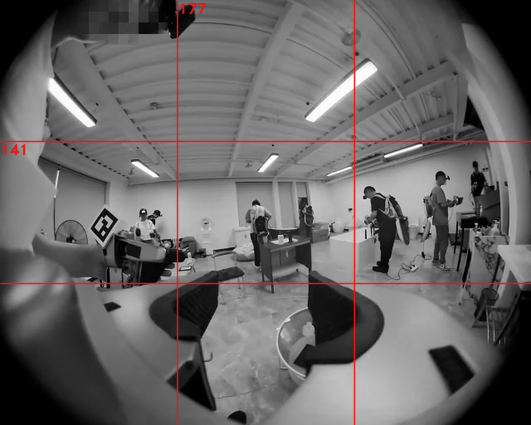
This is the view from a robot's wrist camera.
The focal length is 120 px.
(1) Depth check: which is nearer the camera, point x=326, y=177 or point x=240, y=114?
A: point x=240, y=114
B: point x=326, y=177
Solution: A
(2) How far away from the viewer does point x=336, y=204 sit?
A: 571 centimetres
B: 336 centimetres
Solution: A
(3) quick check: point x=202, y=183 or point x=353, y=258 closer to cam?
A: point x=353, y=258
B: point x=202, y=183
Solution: A
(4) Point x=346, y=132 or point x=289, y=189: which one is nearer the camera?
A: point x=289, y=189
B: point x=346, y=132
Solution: B
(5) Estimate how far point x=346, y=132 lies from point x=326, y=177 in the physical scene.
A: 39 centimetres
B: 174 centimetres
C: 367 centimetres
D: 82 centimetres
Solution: C
